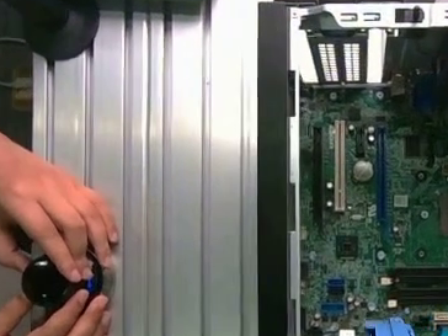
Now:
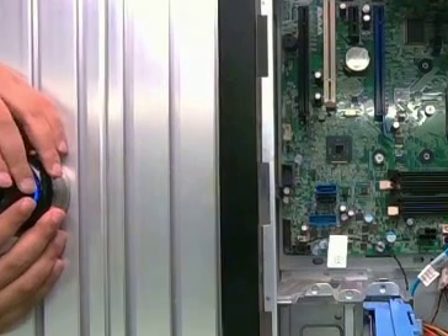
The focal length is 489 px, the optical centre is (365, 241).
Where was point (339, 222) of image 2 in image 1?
[346, 310]
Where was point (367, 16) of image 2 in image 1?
[371, 137]
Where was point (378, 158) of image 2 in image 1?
[380, 255]
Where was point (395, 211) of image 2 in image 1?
[394, 303]
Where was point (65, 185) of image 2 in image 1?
[112, 271]
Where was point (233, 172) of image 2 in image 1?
[268, 309]
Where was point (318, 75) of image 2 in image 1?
[330, 184]
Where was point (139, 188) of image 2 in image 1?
[175, 275]
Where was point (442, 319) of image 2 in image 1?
out of view
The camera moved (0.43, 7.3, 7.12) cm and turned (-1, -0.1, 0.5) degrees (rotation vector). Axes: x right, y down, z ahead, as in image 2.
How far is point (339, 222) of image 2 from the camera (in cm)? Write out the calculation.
Same point in image 1: (346, 310)
Lens distortion: small
With the camera's turn undone = (346, 310) rotated by (1, 0.1, -0.5) degrees = (347, 301)
Disparity in y = 301 - 222 = 79 px
Pixels from centre = 301 - 241 = 60 px
Depth = (focal length * move down - pixels from centre * move ahead) / disparity = (489 * 7.3 - 60 * 7.12) / 79 = (3569.7 - 427.2) / 79 = 3142.5 / 79 = 39.8 cm
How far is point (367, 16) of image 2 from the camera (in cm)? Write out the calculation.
Same point in image 1: (371, 137)
Lens distortion: small
With the camera's turn undone = (371, 137) rotated by (1, 0.1, -0.5) degrees = (371, 128)
Disparity in y = 128 - 16 = 112 px
Pixels from centre = 128 - 241 = -113 px
Depth = (focal length * move down - pixels from centre * move ahead) / disparity = (489 * 7.3 - (-113) * 7.12) / 112 = (3569.7 - (-804.56)) / 112 = 4374.26 / 112 = 39.1 cm
